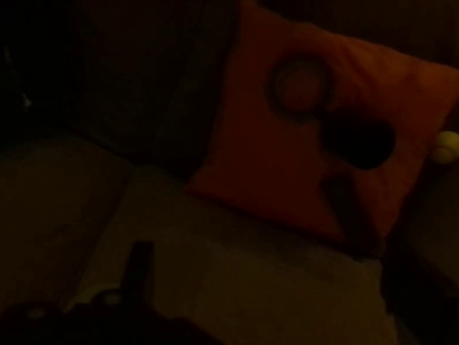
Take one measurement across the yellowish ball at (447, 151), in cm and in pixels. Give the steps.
Physical size ≈ 6.1 cm
Edge pixels: (443, 165), (454, 132)
Size in the image = √((454 − 443)² + (165 − 132)²) = 35 px
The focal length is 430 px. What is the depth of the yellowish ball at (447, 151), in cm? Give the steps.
Distance = focal length × physical size / size in the image = 430 × 6.1 / 35 = 74.9 cm
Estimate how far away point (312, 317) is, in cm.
76.9
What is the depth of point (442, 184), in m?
0.823
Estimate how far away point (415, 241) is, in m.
0.851
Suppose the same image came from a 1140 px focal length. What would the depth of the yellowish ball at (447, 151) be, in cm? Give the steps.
Distance = focal length × physical size / size in the image = 1140 × 6.1 / 35 = 198.7 cm
